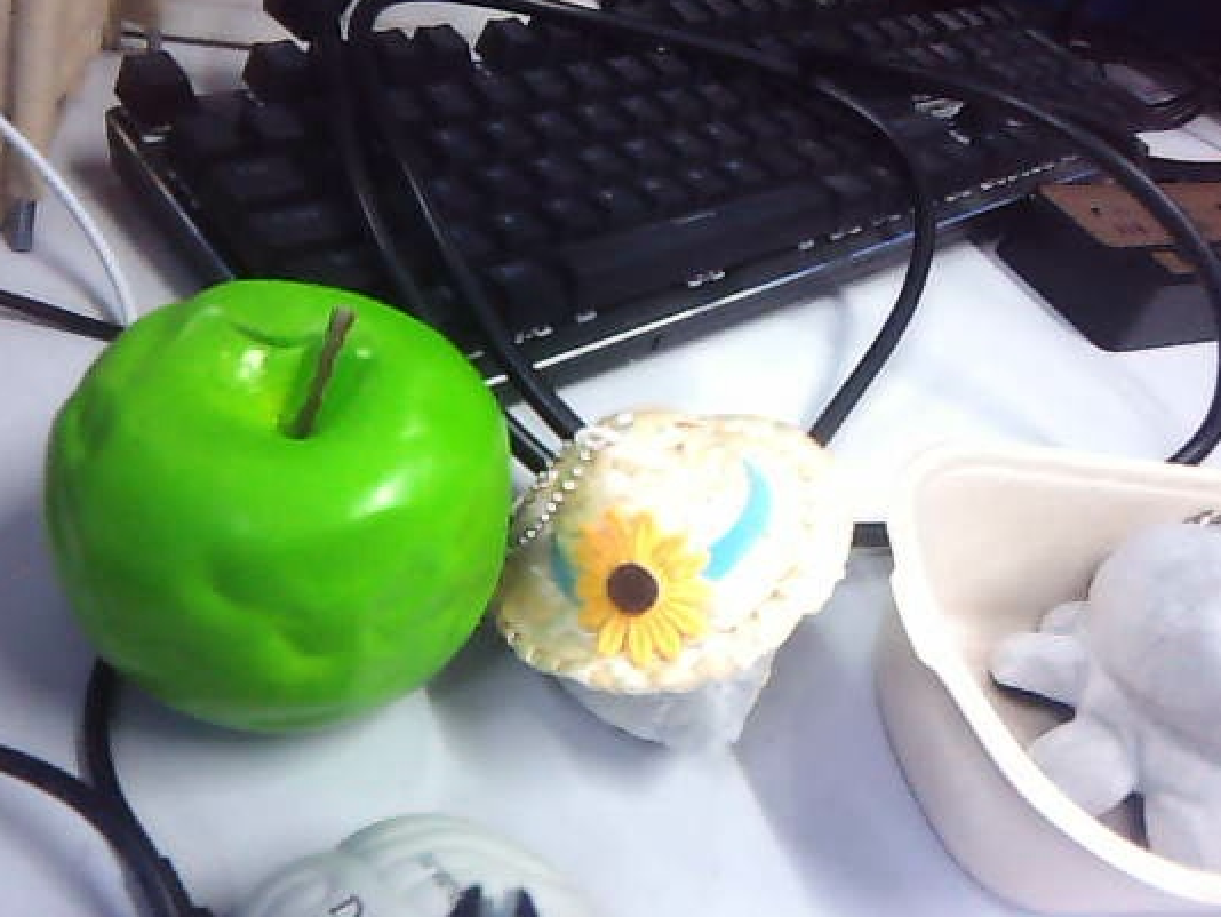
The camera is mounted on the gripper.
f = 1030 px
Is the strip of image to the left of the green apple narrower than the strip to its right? Yes
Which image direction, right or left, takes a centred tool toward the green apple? Left
